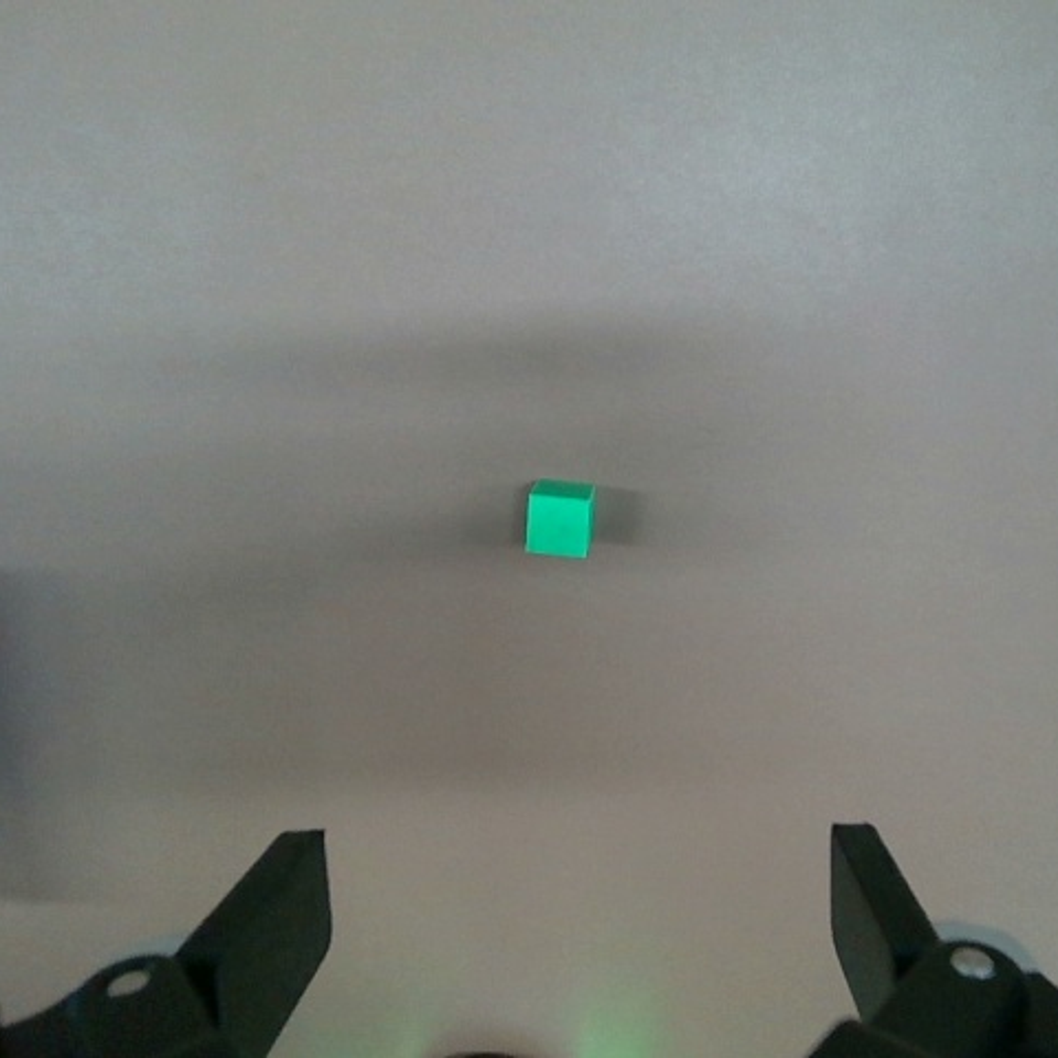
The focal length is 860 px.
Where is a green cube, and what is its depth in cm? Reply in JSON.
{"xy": [560, 505], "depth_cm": 48.1}
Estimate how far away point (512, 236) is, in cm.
46.8
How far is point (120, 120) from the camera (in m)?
0.457
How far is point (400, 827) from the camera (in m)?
0.595
